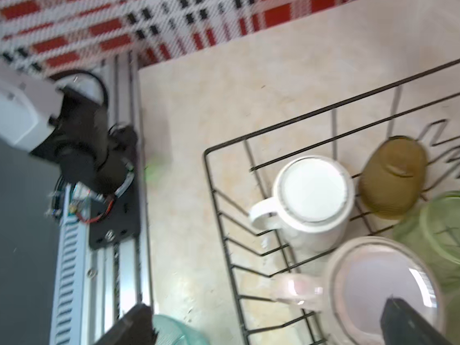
Taking the amber tumbler as the fixed target, in which direction, right or left, must the white mug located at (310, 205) travel within the frame? -> right
Is 8 cm of forward travel too little to carry the fingertips to the point where they line up with the white mug? -> yep
